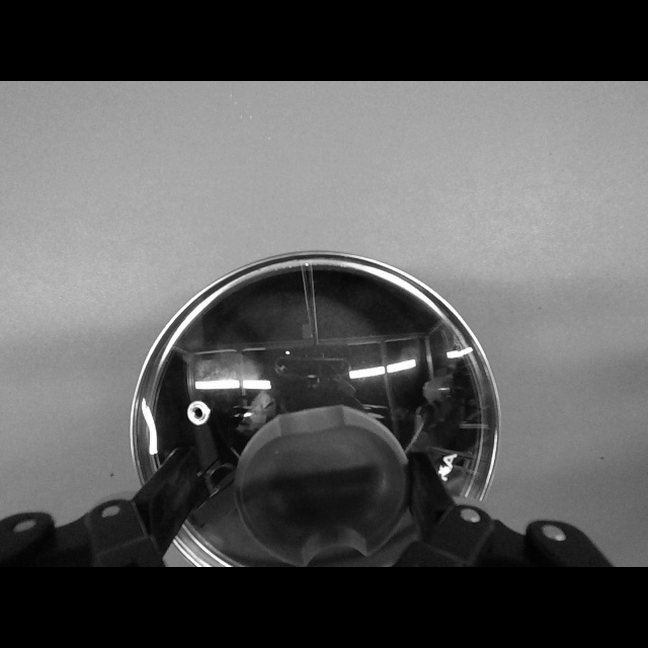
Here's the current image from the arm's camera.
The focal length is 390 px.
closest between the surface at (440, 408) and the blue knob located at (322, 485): The blue knob located at (322, 485)
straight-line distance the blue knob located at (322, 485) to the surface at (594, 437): 23 cm
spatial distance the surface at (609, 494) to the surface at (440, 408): 19 cm
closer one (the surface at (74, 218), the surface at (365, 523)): The surface at (365, 523)
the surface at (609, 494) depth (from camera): 28 cm
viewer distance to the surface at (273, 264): 18 cm
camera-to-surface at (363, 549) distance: 14 cm
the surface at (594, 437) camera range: 28 cm
